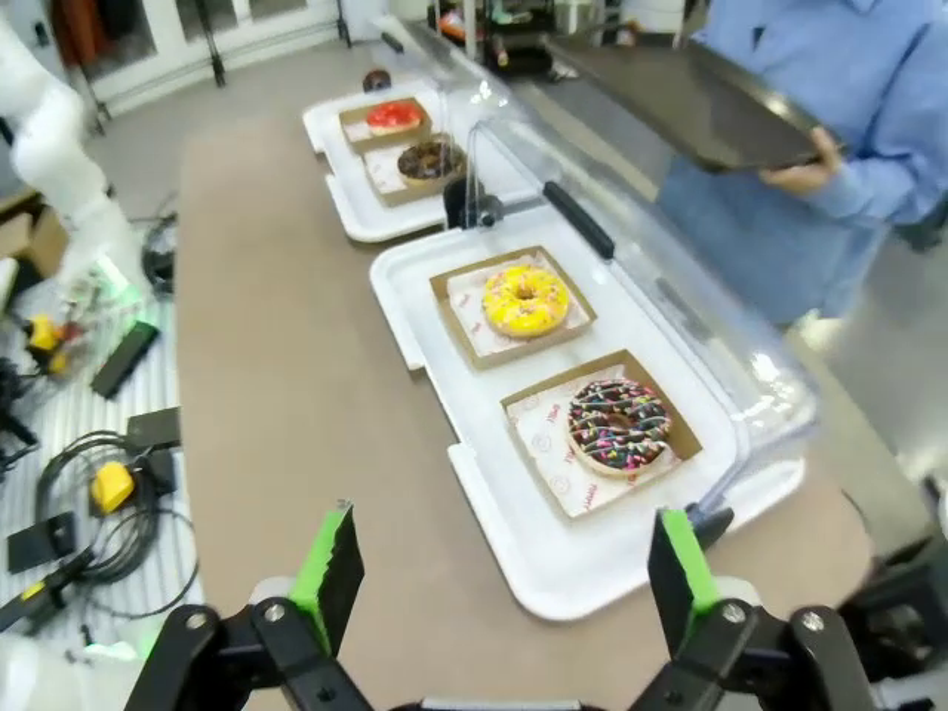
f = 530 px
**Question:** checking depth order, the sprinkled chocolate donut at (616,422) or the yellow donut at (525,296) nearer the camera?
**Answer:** Measured from the camera, the closer of the sprinkled chocolate donut at (616,422) and the yellow donut at (525,296) is the sprinkled chocolate donut.

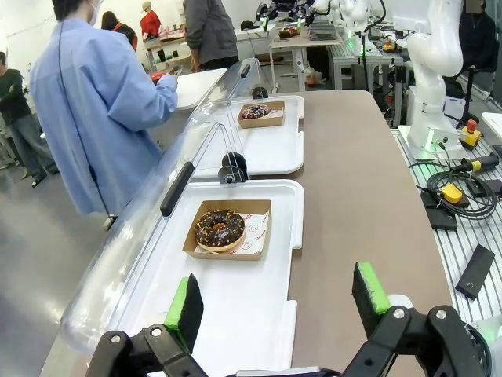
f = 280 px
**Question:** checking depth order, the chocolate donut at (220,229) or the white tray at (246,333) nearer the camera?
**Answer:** Measured from the camera, the closer of the chocolate donut at (220,229) and the white tray at (246,333) is the white tray.

